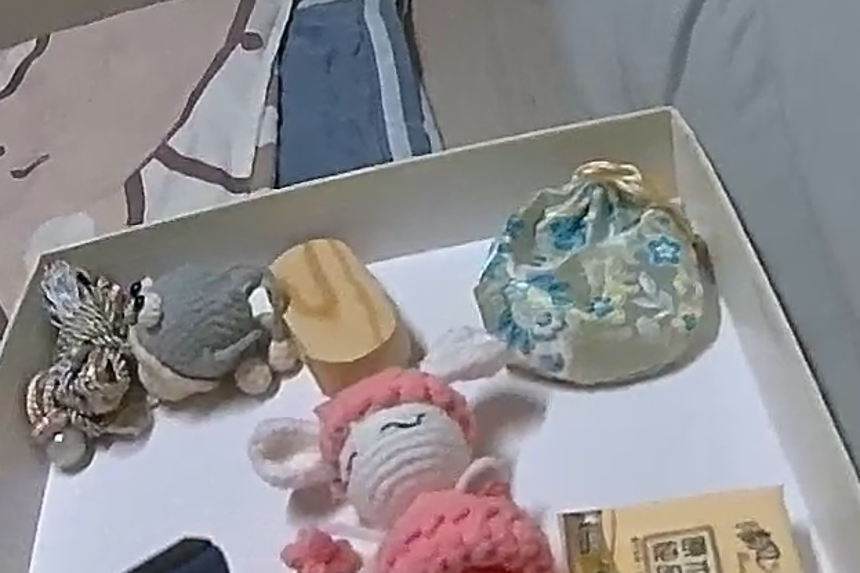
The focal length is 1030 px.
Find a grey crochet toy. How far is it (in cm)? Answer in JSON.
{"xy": [211, 330], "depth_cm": 40.2}
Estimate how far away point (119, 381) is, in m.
0.41
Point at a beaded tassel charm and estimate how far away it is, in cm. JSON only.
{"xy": [80, 365], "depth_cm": 40.8}
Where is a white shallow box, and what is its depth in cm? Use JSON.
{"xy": [824, 424], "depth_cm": 31.4}
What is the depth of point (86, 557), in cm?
36.9
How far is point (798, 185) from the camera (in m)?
0.39
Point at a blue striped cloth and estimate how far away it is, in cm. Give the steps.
Position in the image: (349, 95)
Opposite edges: (273, 88), (422, 65)
Size in the image = sqrt((422 - 273)^2 + (88 - 65)^2) = 151 px
Actual size ≈ 9.3 cm
Depth = focal length * actual size / size in the image = 1030 * 9.3 / 151 = 63.4 cm
